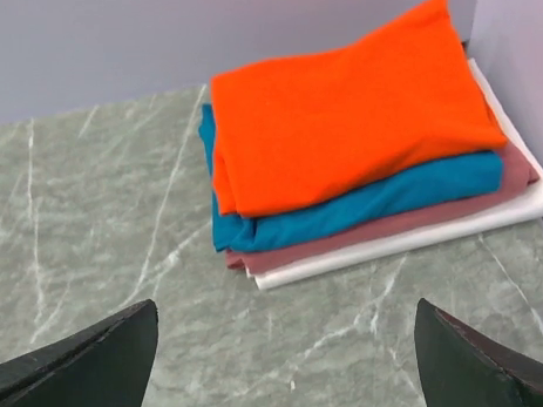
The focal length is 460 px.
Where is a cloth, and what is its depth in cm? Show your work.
Location: (323, 124)
Edges: (215, 163), (469, 71)
Size in the image = √((469 − 215)² + (163 − 71)²) = 270 px
Real size ≈ 25.9 cm
Distance = focal length × real size / size in the image = 460 × 25.9 / 270 = 44.1 cm
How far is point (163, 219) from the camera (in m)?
0.507
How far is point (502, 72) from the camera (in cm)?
54.5
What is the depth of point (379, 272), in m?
0.443
